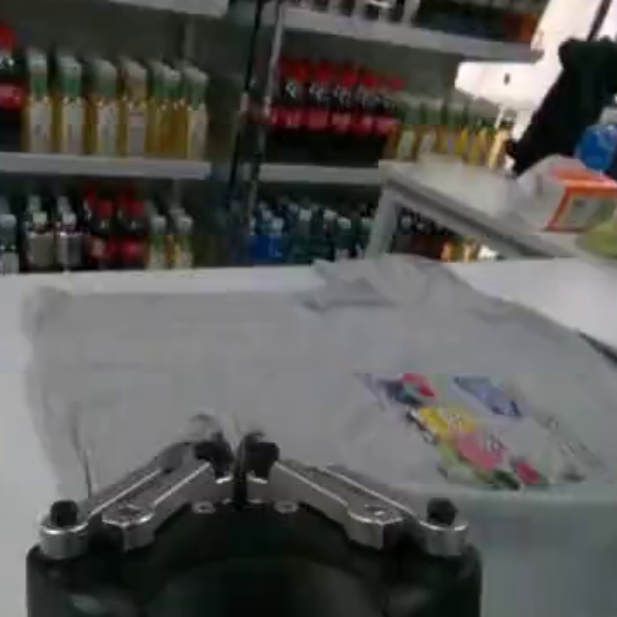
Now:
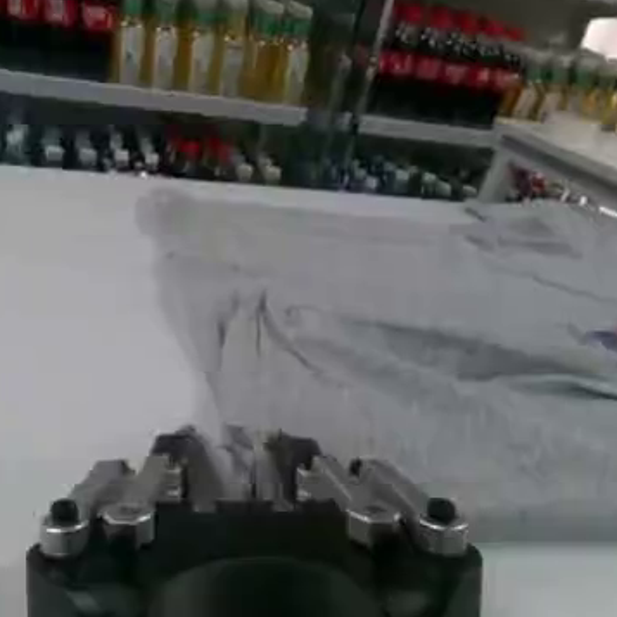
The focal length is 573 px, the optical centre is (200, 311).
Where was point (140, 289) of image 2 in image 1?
[31, 390]
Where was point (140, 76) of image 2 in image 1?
[51, 145]
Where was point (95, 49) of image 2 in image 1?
[7, 123]
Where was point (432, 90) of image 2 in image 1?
[323, 138]
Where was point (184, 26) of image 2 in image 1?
[89, 97]
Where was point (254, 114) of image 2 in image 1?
[163, 172]
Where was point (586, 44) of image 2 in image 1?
[458, 85]
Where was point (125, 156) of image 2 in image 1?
[43, 218]
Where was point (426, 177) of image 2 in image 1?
[326, 214]
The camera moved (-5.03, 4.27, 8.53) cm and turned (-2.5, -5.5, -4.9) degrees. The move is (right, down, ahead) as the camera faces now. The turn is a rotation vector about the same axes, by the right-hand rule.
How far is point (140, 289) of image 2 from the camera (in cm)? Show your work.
Match in image 1: (31, 390)
Lens distortion: small
Without the rotation = (31, 390) rotated by (2.5, 5.5, 4.9) degrees = (85, 351)
Parallax in y = 351 - 289 = 62 px
Pixels from centre = 351 - 311 = 40 px
Depth = (focal length · move down - pixels from centre · move ahead) / parallax = (573 · 4.27 - 40 · 8.53) / 62 = (2446.71 - 341.2) / 62 = 2105.51 / 62 = 34.0 cm
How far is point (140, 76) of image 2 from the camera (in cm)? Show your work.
Match in image 1: (51, 145)
Lens distortion: small
Without the rotation = (51, 145) rotated by (2.5, 5.5, 4.9) degrees = (122, 111)
Parallax in y = 111 - 76 = 35 px
Pixels from centre = 111 - 311 = -200 px
Depth = (focal length · move down - pixels from centre · move ahead) / parallax = (573 · 4.27 - (-200) · 8.53) / 35 = (2446.71 - (-1706)) / 35 = 4152.71 / 35 = 118.6 cm
